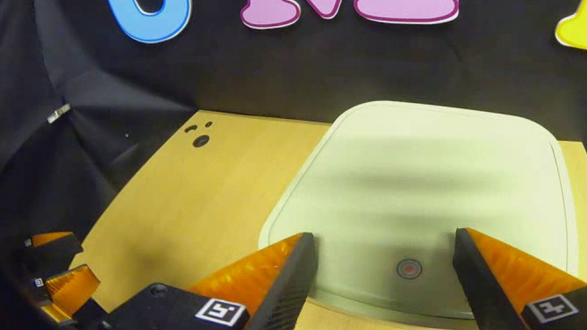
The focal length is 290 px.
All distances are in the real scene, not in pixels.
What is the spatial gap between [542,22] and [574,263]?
349 mm

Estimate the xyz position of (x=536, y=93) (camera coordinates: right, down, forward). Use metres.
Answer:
(0.386, -0.122, 0.326)

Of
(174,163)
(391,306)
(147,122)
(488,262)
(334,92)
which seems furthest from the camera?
(147,122)

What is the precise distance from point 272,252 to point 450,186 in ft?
0.416

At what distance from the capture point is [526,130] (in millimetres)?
177

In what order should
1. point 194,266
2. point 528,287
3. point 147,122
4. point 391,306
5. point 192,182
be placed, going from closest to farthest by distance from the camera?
point 528,287 → point 391,306 → point 194,266 → point 192,182 → point 147,122

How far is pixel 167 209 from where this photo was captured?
0.605 m

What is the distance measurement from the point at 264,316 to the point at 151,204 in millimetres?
646

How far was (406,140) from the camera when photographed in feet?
0.711

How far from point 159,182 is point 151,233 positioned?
16.8cm

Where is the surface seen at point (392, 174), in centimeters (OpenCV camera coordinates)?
(7.0, 0.9, 19.8)

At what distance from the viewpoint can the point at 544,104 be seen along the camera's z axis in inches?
13.25

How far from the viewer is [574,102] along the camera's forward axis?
298 mm

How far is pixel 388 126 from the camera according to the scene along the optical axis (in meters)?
0.235

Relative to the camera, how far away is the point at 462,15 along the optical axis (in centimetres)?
27.7

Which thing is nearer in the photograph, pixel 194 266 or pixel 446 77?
pixel 446 77

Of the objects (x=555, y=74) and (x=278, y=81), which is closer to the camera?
(x=555, y=74)

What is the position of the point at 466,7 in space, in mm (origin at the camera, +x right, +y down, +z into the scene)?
(210, -229, 265)

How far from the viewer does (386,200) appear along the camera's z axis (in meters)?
0.184

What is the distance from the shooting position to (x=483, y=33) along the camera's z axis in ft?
0.938

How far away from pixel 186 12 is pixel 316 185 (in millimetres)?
475

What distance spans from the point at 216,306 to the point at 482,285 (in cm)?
10.1

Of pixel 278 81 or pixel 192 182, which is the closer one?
pixel 278 81
